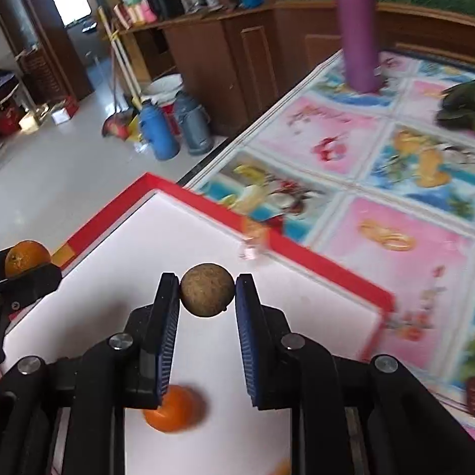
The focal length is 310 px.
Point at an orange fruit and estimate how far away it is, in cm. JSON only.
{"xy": [174, 410], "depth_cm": 15.0}
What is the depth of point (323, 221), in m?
0.265
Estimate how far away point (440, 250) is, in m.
0.203
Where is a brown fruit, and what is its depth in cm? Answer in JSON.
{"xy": [207, 291], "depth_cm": 11.3}
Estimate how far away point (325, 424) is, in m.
0.048
